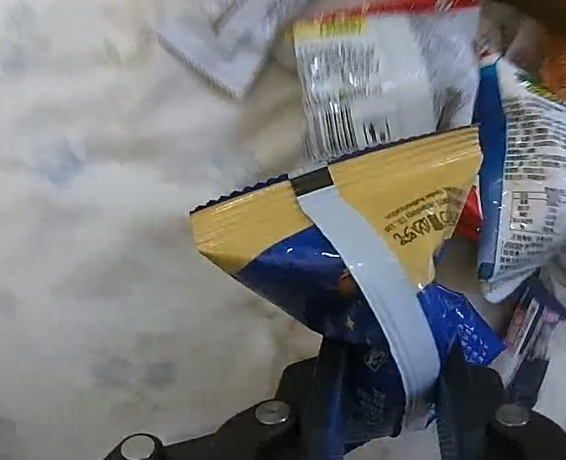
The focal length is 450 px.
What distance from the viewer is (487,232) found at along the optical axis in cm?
16.3

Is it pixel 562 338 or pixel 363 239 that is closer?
pixel 363 239

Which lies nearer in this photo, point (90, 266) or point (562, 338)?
point (90, 266)

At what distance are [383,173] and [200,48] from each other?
0.12 meters

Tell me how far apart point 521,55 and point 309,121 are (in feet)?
0.45

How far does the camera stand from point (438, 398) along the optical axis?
0.285ft

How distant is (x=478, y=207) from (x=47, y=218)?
0.17 m

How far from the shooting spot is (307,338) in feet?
0.62

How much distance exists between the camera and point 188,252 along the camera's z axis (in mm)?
178

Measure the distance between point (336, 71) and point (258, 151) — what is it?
0.05 m

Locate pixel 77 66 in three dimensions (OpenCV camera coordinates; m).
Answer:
(-0.093, -0.068, 0.170)

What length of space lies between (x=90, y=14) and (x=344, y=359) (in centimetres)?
17.8

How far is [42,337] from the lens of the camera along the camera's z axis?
0.530 ft

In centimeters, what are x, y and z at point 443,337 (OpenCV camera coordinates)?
(3.5, 2.4, 9.2)

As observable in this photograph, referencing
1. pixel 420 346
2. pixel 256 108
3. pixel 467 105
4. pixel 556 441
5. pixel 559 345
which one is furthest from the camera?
pixel 559 345

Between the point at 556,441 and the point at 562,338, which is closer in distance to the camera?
the point at 556,441

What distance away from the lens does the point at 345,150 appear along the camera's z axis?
0.16 m

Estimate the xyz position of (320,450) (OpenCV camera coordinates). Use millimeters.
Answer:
(5, 40, 73)

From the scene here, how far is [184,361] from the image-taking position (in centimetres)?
17.6

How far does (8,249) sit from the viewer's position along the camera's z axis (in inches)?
6.30

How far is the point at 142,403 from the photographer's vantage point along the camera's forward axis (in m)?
0.17

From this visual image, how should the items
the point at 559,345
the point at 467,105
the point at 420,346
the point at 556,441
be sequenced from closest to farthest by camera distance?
the point at 556,441 < the point at 420,346 < the point at 467,105 < the point at 559,345
